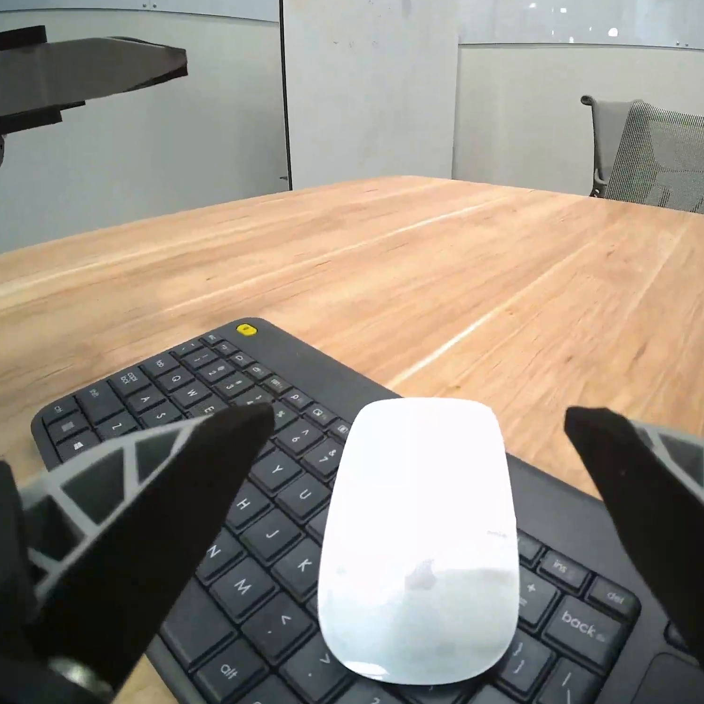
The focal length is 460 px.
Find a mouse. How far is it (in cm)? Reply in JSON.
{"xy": [418, 595], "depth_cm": 11.4}
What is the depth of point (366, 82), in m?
2.204
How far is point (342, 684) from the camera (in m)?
0.106
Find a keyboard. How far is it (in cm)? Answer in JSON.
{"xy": [598, 680], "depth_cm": 10.5}
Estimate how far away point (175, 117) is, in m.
1.776
